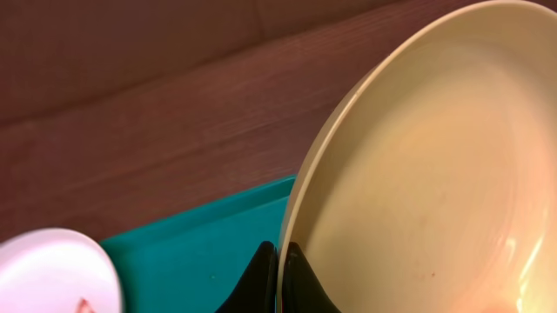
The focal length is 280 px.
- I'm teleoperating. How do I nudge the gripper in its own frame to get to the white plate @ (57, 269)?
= 23.1 centimetres to the left, 15.9 centimetres down and 13.8 centimetres forward
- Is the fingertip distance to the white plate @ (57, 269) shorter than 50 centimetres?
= yes
